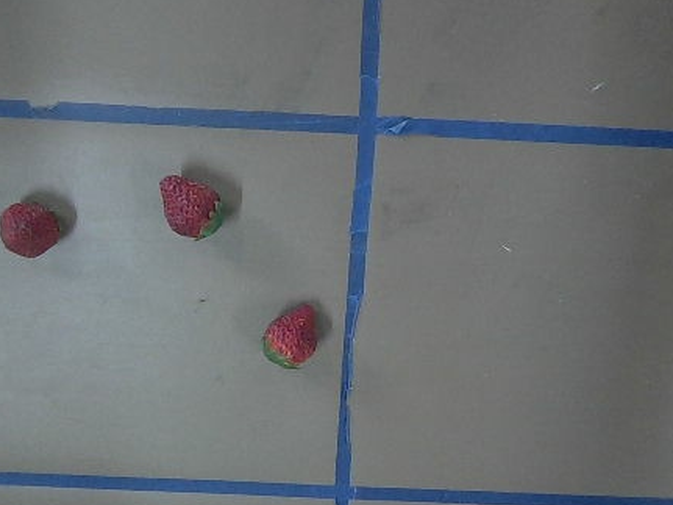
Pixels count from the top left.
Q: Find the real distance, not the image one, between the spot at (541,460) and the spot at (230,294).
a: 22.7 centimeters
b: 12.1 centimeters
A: a: 22.7 centimeters
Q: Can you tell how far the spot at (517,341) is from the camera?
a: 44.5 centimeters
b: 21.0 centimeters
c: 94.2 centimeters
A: a: 44.5 centimeters
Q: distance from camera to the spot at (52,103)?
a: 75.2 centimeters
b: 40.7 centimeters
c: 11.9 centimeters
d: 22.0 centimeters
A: b: 40.7 centimeters
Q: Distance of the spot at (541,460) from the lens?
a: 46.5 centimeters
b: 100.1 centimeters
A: a: 46.5 centimeters
